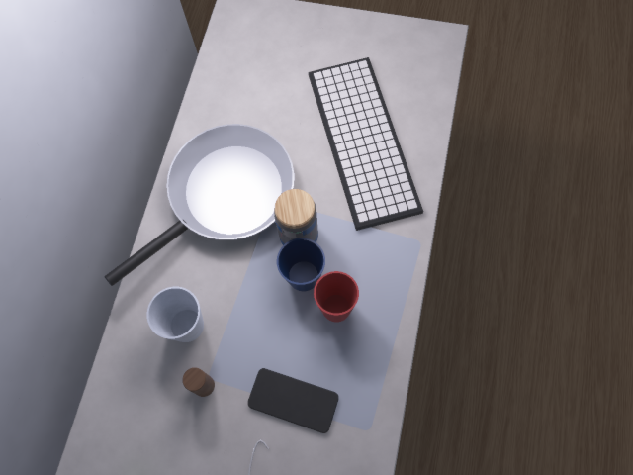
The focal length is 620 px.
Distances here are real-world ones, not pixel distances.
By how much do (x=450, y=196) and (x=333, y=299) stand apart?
1197mm

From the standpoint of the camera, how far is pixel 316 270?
112.9cm

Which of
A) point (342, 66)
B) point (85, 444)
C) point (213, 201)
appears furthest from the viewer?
point (342, 66)

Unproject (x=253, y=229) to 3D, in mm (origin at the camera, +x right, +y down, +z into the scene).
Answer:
(-118, -16, 1157)

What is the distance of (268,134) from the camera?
1.186 metres

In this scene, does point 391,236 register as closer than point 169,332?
No

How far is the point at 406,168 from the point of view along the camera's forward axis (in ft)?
3.888

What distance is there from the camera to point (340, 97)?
124.2 centimetres

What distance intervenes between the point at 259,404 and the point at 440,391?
1055mm

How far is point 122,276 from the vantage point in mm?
1074

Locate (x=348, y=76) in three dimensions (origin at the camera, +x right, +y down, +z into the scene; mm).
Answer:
(65, -326, 1259)

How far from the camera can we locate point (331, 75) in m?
1.261

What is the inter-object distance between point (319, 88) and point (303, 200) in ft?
1.054

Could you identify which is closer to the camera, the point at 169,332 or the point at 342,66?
the point at 169,332

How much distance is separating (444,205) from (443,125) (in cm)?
97.6

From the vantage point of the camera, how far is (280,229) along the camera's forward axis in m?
1.059

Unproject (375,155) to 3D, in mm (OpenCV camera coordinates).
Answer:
(113, -157, 1193)

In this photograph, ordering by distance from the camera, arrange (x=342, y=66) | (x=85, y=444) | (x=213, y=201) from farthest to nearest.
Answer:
(x=342, y=66) → (x=213, y=201) → (x=85, y=444)

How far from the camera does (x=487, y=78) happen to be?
2.358m

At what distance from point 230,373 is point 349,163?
448 millimetres

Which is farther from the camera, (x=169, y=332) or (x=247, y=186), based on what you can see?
(x=247, y=186)

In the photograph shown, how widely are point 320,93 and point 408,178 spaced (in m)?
0.253

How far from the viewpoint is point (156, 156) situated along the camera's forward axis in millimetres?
1496
